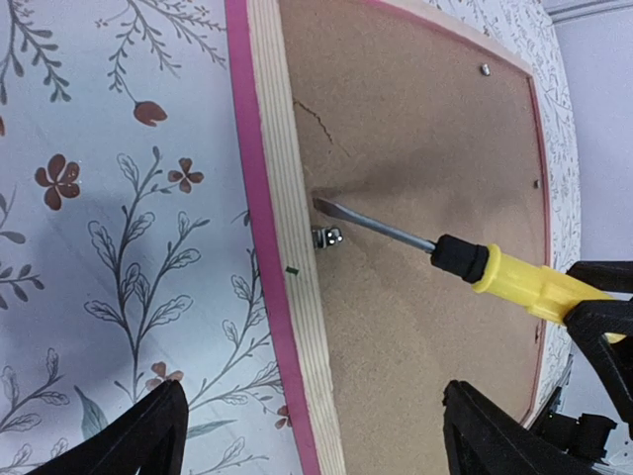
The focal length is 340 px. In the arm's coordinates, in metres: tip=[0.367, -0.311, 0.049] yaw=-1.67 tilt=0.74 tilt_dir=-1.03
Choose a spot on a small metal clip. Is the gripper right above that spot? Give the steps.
Small metal clip: pixel (326, 237)
Spot straight below the gripper: (249, 357)
Error right in the picture ≈ 0.028 m
Error up in the picture ≈ 0.048 m
Picture right, in the arm's axes = (cos(yaw), sin(yaw)) = (cos(-1.67), sin(-1.67)) = (-0.099, -0.995)
Picture up, in the arm's axes = (-sin(yaw), cos(yaw)) = (0.995, -0.099)
Move = error right × picture right + error up × picture up = 0.028 × (-0.099, -0.995) + 0.048 × (0.995, -0.099) = (0.045, -0.033) m
Goal = tip + move = (0.367, -0.311) + (0.045, -0.033) = (0.412, -0.344) m
Length of the move = √(0.045² + (-0.033)²) = 0.056 m
Lined up (within 0.02 m)? 0.056 ≥ 0.02, so no
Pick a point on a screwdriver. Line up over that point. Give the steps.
Screwdriver: pixel (544, 291)
Spot straight below the gripper: (249, 357)
Error right in the picture ≈ 0.073 m
Error up in the picture ≈ 0.029 m
Picture right, in the arm's axes = (cos(yaw), sin(yaw)) = (cos(-1.67), sin(-1.67)) = (-0.099, -0.995)
Picture up, in the arm's axes = (-sin(yaw), cos(yaw)) = (0.995, -0.099)
Move = error right × picture right + error up × picture up = 0.073 × (-0.099, -0.995) + 0.029 × (0.995, -0.099) = (0.022, -0.076) m
Goal = tip + move = (0.367, -0.311) + (0.022, -0.076) = (0.389, -0.387) m
Length of the move = √(0.022² + (-0.076)²) = 0.079 m
Lined up to begin with (within 0.02 m)? 0.079 ≥ 0.02, so no
